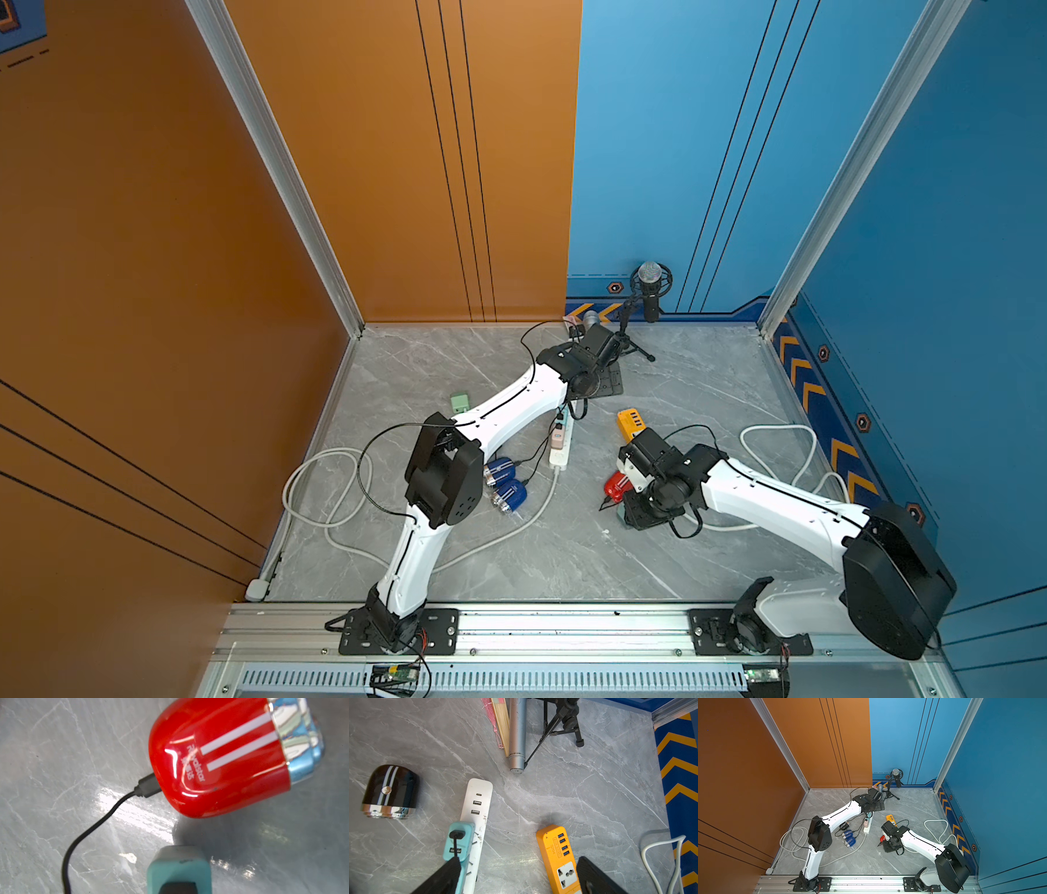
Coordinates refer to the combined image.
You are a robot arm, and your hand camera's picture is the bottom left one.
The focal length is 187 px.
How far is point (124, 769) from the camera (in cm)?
12.1
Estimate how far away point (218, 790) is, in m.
0.08
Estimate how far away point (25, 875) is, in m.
0.17
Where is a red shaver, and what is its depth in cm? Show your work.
Location: (218, 741)
Endpoints: (152, 765), (307, 707)
Span in the image = sqrt((307 - 152)^2 + (765 - 707)^2) = 165 px
Real span ≈ 6.4 cm
Depth = focal length * real span / span in the image = 187 * 6.4 / 165 = 7.3 cm
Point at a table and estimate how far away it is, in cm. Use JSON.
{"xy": [8, 770], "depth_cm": 14.0}
